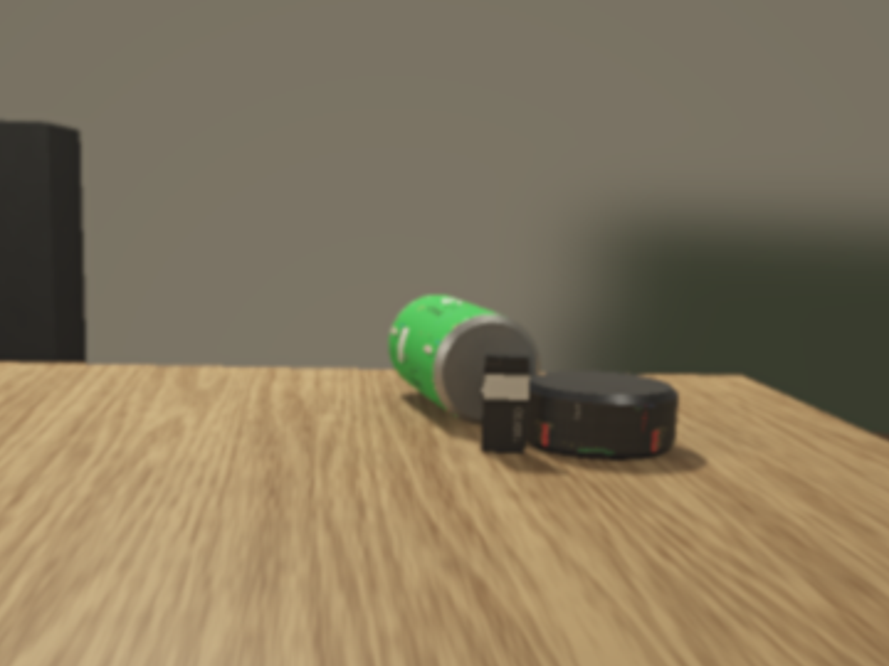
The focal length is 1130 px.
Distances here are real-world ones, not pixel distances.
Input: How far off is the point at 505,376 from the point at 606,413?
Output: 5.6 cm
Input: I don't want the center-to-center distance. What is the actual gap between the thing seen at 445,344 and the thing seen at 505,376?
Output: 5.7 cm
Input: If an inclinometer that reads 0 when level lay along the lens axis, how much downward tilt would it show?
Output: 7°
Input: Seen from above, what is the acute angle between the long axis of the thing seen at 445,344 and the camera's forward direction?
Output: 16°
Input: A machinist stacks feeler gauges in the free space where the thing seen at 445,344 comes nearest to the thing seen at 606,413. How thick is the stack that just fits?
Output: 1.2 cm
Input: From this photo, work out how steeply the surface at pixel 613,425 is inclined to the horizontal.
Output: 90°
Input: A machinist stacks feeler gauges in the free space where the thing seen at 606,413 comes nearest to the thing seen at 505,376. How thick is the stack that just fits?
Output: 0.6 cm
